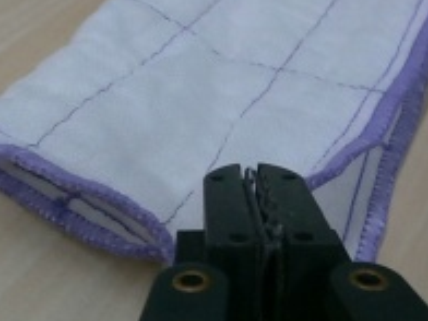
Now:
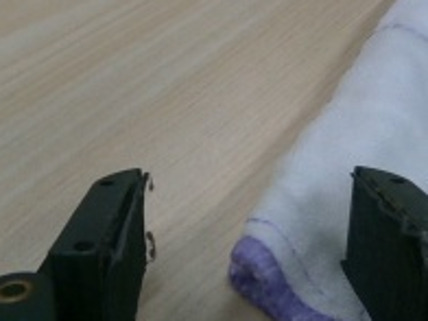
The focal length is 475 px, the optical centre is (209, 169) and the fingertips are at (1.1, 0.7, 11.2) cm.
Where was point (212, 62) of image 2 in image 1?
[0, 56]
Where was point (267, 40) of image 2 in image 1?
[44, 36]
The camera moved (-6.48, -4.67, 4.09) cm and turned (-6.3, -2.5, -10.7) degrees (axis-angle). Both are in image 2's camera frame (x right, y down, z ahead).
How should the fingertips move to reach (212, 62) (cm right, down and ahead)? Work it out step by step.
In image 1: (0, 56)
Lens distortion: small
With the camera's turn undone = (0, 56) rotated by (6.3, 2.5, 10.7) degrees = (47, -34)
Shift in x = 47 - 212 = -165 px
Pixels from centre = 47 - 209 = -162 px
Depth = (focal length * move right - pixels from centre * move ahead) / shift = (475 * (-6.48) - (-162) * 4.09) / (-165) = (-3078 - (-662.58)) / (-165) = -2415.42 / (-165) = 14.6 cm
Right of the camera = (x - centre x) * depth / focal length = (212 - 209) * 14.6 / 475 = 0.1 cm
Down from the camera = (y - centre y) * depth / focal length = (62 - 169) * 14.6 / 475 = -3.3 cm
From the fingertips = (right, down, depth) - fingertips = (0.1, -3.3, 14.6) - (1.1, 0.7, 11.2) = (-1.0, -4.0, 3.4) cm
If I closed now, would that point be between the fingertips? no
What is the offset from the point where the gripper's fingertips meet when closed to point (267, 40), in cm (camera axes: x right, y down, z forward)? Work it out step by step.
In image 1: (44, 36)
Lens distortion: small
With the camera's turn undone = (44, 36) rotated by (6.3, 2.5, 10.7) degrees = (94, -48)
Shift in x = 94 - 267 = -173 px
Pixels from centre = 94 - 209 = -115 px
Depth = (focal length * move right - pixels from centre * move ahead) / shift = (475 * (-6.48) - (-115) * 4.09) / (-173) = (-3078 - (-470.35)) / (-173) = -2607.65 / (-173) = 15.1 cm
Right of the camera = (x - centre x) * depth / focal length = (267 - 209) * 15.1 / 475 = 1.8 cm
Down from the camera = (y - centre y) * depth / focal length = (40 - 169) * 15.1 / 475 = -4.1 cm
From the fingertips = (right, down, depth) - fingertips = (1.8, -4.1, 15.1) - (1.1, 0.7, 11.2) = (0.7, -4.8, 3.9) cm
If I closed now, would that point be between the fingertips? no
